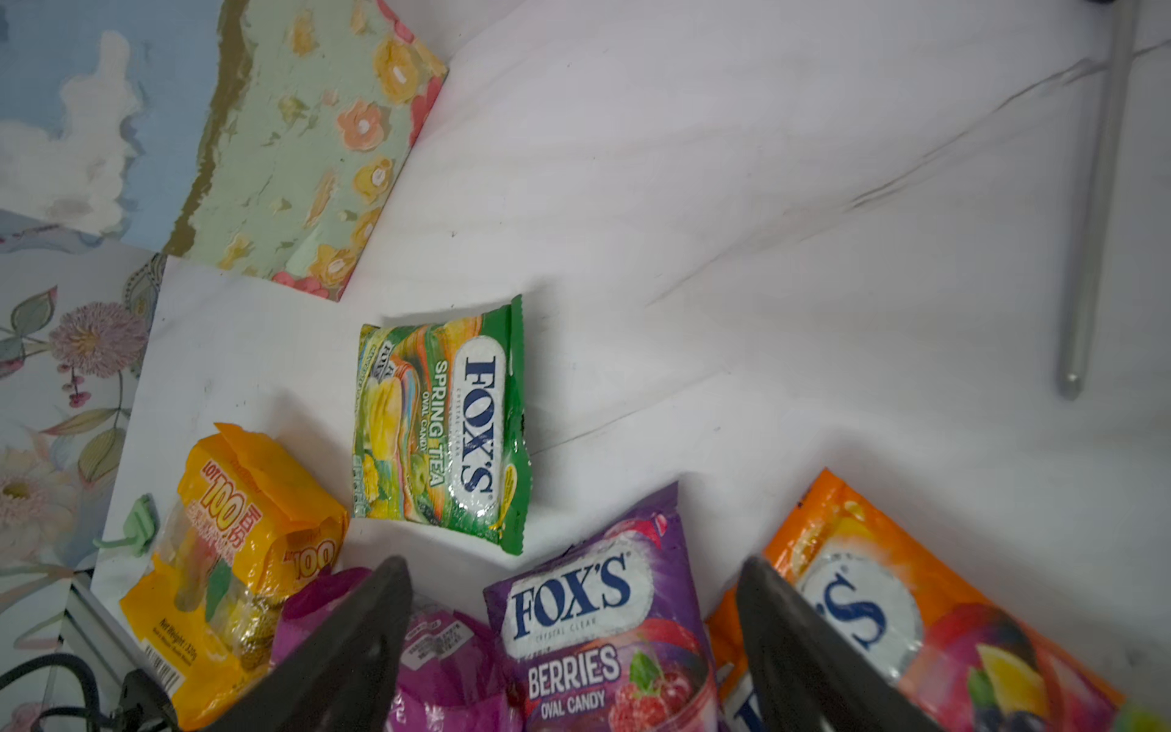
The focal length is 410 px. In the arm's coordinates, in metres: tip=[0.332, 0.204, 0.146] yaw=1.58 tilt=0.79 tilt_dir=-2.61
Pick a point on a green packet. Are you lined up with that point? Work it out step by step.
Green packet: pixel (441, 455)
Going straight down, the gripper lands at: (673, 504)
Offset right in the picture ≈ -0.137 m
Offset up in the picture ≈ 0.019 m
Picture right, in the arm's axes = (cos(yaw), sin(yaw)) = (cos(1.58), sin(1.58)) = (-0.009, 1.000)
Picture up, in the arm's axes = (-sin(yaw), cos(yaw)) = (-1.000, -0.009)
Move = offset right × picture right + offset up × picture up = -0.137 × (-0.009, 1.000) + 0.019 × (-1.000, -0.009) = (-0.018, -0.137) m
New position = tip + move = (0.332, 0.204) + (-0.018, -0.137) = (0.314, 0.067) m
Length of the move = √((-0.018)² + (-0.137)²) = 0.138 m
Lined up (within 0.02 m)? 0.138 ≥ 0.02, so no
